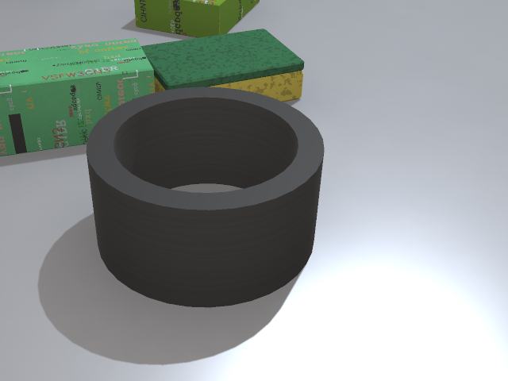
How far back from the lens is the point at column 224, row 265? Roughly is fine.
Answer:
~0.26 m
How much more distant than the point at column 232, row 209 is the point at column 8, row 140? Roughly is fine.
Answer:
~0.11 m
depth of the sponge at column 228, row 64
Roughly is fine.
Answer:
~0.40 m
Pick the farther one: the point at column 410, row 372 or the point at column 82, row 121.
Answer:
the point at column 82, row 121
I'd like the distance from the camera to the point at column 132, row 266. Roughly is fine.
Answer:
~0.27 m
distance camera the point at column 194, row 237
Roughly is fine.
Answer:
~0.25 m
